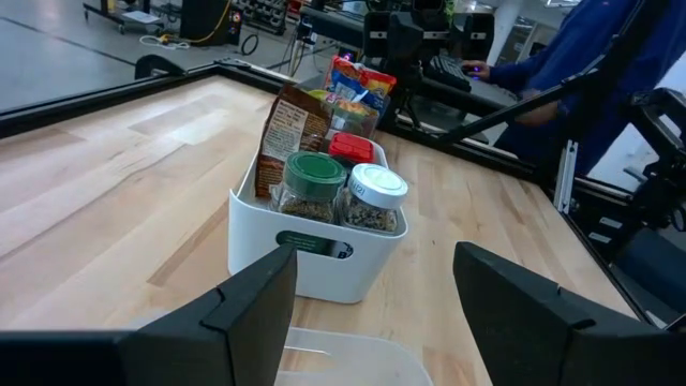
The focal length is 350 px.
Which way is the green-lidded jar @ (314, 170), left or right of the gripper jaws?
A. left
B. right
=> A. left
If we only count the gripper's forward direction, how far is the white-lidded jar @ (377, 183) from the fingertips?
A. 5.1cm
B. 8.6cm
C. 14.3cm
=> C. 14.3cm
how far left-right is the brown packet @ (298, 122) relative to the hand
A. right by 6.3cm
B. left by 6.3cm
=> B. left by 6.3cm
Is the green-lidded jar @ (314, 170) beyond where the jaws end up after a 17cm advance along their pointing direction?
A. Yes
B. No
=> B. No
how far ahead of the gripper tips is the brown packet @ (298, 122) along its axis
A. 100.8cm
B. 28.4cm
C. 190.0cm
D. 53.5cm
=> B. 28.4cm
